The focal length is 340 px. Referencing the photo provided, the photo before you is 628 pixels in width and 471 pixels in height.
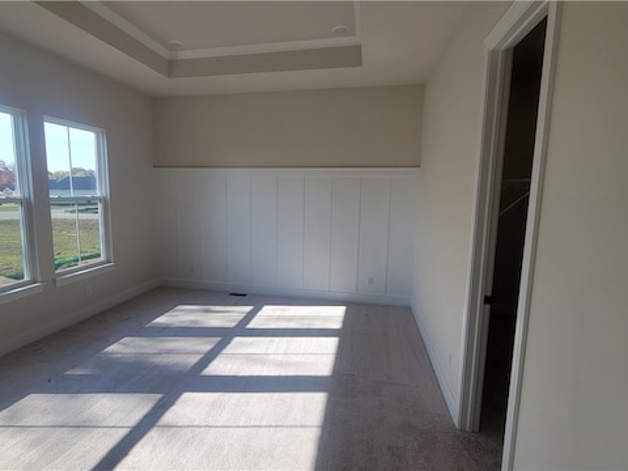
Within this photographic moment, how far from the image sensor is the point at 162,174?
4.70 m

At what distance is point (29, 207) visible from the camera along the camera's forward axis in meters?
2.95

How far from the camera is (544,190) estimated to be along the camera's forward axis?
1212mm

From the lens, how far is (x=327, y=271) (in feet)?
14.8

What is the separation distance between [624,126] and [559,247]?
1.34 feet

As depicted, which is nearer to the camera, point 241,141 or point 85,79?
point 85,79

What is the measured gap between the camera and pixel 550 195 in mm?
1182

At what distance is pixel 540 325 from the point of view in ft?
4.05

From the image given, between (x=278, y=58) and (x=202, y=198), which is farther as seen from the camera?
(x=202, y=198)

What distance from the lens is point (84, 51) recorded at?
3.00 m

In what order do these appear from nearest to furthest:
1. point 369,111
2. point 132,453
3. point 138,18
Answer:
point 132,453
point 138,18
point 369,111

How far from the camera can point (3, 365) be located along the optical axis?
2.59m

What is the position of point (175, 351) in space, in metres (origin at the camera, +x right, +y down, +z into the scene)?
(-1.24, 1.03, 2.99)

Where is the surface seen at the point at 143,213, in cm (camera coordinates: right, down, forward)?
(-233, -29, 453)

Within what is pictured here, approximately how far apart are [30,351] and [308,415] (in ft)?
8.22

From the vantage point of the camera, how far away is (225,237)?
4.70 meters

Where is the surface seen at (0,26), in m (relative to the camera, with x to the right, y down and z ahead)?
(-2.46, -1.64, 2.54)

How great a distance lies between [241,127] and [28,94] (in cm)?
225

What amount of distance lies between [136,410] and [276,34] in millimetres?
3299

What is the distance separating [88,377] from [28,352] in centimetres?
82

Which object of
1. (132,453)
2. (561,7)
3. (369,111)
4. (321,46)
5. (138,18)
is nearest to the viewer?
(561,7)

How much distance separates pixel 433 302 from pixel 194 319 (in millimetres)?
2463

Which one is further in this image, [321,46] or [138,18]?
[321,46]
